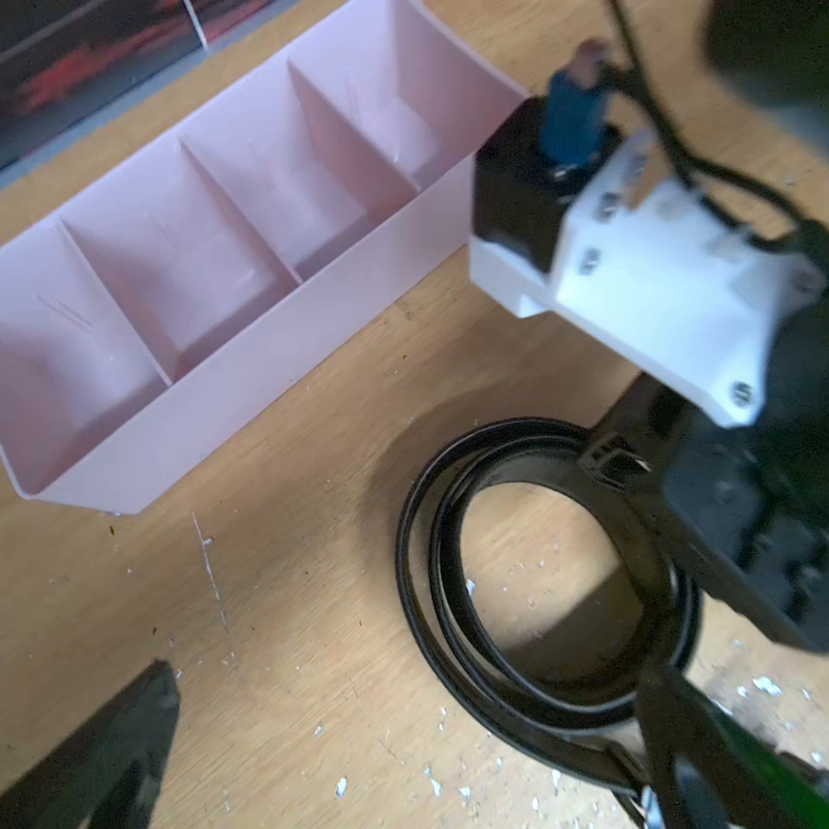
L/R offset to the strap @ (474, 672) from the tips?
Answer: right: 3.9 cm
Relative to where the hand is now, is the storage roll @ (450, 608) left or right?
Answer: right
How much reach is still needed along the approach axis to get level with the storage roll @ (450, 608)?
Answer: 9.2 cm
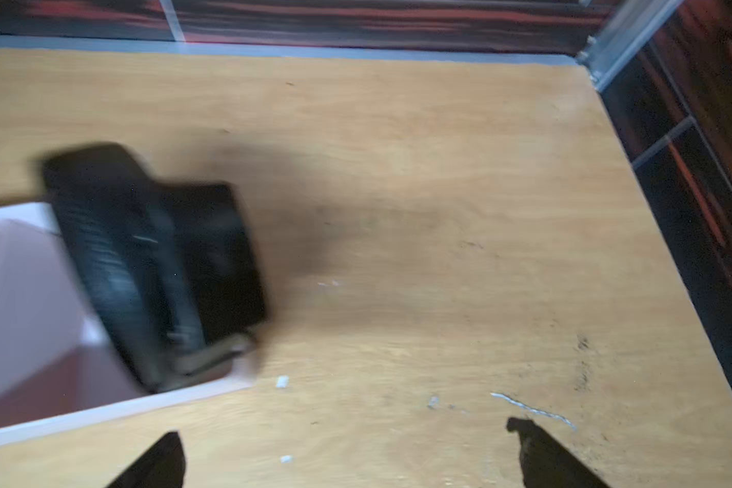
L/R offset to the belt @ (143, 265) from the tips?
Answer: left: 7.8 cm
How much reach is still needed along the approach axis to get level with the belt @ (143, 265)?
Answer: 5.5 cm
